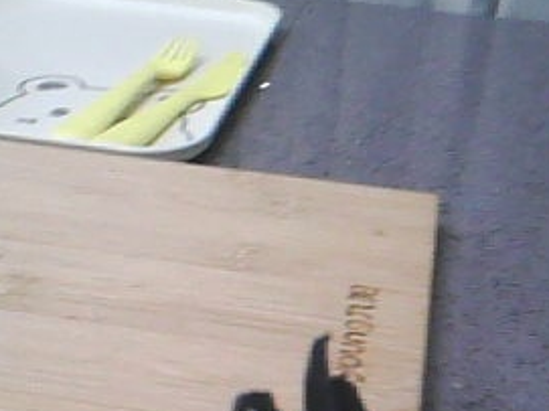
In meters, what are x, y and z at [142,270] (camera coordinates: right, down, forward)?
(-0.048, 0.024, 0.365)

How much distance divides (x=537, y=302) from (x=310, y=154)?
0.158 m

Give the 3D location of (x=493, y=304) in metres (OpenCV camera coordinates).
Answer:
(0.085, 0.039, 0.389)

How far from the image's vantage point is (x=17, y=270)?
360mm

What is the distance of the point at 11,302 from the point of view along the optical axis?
34.1 cm

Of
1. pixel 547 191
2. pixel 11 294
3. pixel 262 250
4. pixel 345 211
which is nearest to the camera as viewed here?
pixel 11 294

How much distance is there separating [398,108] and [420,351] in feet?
0.882

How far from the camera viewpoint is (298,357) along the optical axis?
0.323 m

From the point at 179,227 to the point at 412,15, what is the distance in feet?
1.352

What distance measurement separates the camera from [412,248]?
15.41 inches

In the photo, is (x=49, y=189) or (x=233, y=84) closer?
(x=49, y=189)

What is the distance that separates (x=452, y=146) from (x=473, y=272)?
0.135m

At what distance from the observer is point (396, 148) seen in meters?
0.524

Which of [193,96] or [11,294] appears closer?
[11,294]

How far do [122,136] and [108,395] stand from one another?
0.213 meters

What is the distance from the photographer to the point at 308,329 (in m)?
0.337

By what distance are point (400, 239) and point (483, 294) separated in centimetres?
3.9

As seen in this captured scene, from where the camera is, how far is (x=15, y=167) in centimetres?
43.6

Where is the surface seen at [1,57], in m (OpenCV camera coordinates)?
(-0.164, -0.089, 0.600)

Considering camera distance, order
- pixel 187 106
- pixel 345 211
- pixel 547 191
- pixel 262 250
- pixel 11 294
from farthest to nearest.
pixel 187 106
pixel 547 191
pixel 345 211
pixel 262 250
pixel 11 294

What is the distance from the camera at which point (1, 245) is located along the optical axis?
0.375 metres

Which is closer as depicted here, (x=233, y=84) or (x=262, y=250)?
(x=262, y=250)

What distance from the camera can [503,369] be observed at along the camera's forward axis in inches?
13.87
